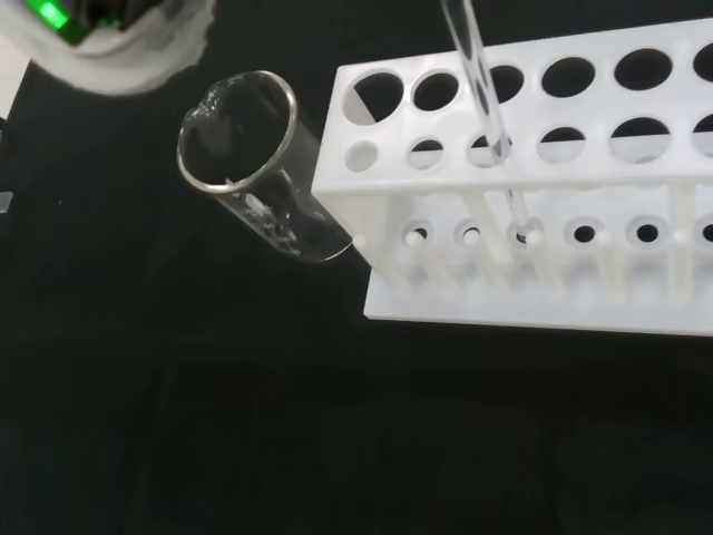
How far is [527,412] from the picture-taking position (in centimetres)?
32.2

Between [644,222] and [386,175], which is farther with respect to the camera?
[644,222]

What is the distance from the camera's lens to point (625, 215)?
333 millimetres

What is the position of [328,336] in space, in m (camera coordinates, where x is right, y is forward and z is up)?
(-0.018, 0.380, -0.038)

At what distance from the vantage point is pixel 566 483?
0.303 m

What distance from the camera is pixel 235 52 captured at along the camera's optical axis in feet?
1.655

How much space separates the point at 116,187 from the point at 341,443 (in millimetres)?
267

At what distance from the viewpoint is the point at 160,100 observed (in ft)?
1.694

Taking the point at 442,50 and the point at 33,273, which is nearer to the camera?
the point at 442,50

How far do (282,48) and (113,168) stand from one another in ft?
0.504

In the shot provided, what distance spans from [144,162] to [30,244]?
10.7 cm

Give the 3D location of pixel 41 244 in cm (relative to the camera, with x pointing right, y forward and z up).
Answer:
(-23.4, 50.5, 1.7)

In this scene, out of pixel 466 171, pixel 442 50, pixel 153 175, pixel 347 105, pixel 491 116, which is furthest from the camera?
pixel 153 175

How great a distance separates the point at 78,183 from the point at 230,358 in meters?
0.213

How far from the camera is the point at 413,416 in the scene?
0.343 meters

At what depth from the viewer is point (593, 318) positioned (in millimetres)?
320

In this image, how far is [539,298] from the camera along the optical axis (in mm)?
334

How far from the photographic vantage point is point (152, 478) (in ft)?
1.275

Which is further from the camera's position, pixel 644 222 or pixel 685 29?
pixel 644 222

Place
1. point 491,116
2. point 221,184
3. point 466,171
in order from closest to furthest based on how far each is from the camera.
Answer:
point 491,116, point 466,171, point 221,184

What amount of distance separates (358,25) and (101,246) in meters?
0.235

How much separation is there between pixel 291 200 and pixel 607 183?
6.06 inches

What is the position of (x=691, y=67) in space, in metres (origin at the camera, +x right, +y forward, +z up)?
(0.126, 0.261, 0.076)
